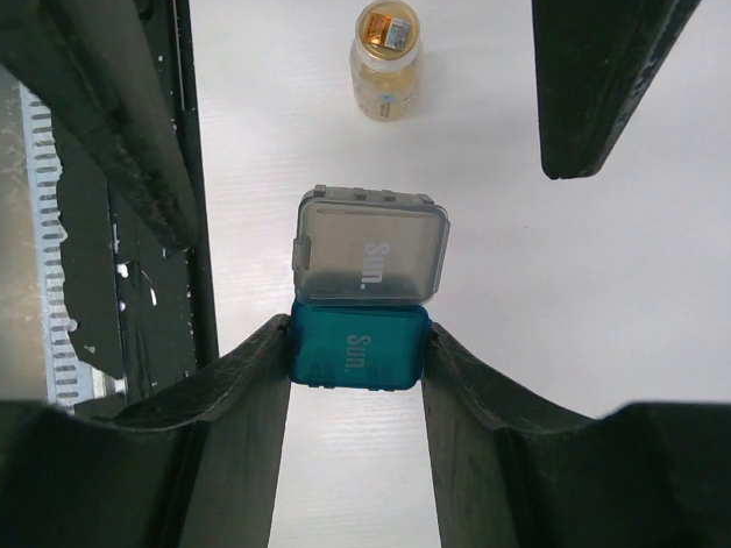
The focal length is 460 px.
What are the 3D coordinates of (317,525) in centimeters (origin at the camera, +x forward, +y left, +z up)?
(37.1, 4.0, -20.6)

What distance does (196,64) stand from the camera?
1.215 feet

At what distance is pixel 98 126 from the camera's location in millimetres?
72

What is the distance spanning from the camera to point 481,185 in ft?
1.20

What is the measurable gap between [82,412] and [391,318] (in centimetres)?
35.7

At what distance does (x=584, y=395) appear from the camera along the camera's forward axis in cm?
36.4

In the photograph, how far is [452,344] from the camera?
11.7 cm

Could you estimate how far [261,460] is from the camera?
103 mm

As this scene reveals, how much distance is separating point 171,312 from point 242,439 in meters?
0.31

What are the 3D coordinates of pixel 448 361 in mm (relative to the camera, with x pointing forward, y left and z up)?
(104, -19, -20)

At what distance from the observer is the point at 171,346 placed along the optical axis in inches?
14.64

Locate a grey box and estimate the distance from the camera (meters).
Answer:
(370, 248), 0.120 meters

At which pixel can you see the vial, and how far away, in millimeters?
(387, 59), 274 millimeters

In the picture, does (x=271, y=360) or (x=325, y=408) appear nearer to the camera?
(x=271, y=360)

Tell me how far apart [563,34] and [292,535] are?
0.40 m

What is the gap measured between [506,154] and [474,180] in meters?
0.03

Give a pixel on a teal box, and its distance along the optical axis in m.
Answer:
[359, 342], 0.129 m

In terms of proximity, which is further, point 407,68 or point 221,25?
point 221,25

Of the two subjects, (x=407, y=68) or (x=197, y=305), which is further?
(x=197, y=305)

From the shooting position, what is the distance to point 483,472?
0.07 meters
